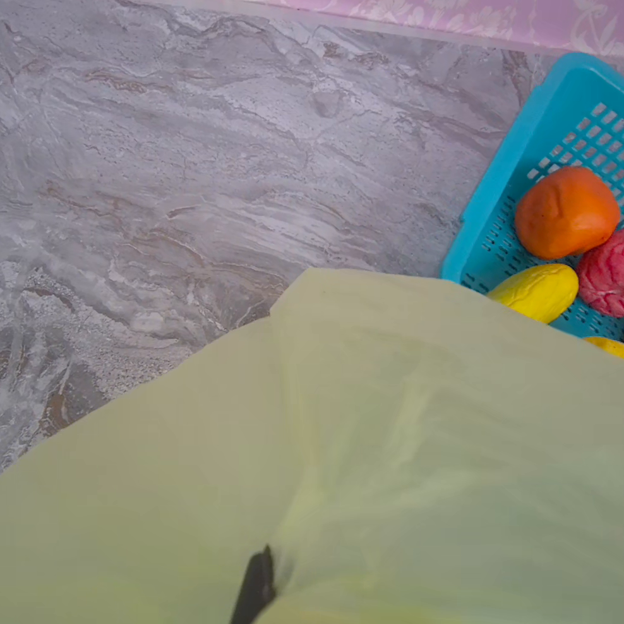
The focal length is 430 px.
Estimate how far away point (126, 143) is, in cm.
36.5
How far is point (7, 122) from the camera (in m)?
0.351
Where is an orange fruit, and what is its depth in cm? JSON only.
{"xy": [567, 216], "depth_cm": 35.5}
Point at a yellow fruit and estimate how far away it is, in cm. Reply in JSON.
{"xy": [538, 292], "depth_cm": 33.8}
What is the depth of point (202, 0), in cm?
42.4
